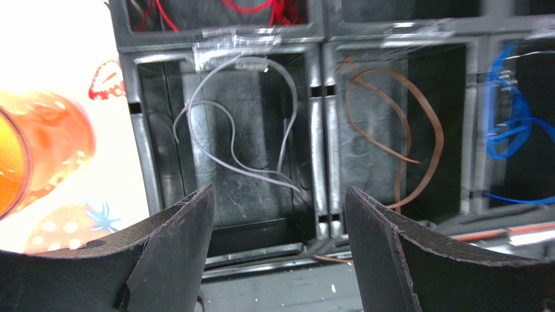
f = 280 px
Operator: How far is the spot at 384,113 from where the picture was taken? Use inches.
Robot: Estimated at 10.9 in.
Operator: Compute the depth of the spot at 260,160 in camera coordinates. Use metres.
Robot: Somewhere near 0.265 m.
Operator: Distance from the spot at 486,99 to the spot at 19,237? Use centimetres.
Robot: Estimated: 39.1 cm.
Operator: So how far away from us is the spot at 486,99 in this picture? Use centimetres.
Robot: Maybe 20.3 cm.
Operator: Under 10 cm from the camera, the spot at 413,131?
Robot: No.
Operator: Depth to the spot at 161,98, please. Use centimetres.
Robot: It's roughly 23.3 cm from the lens.
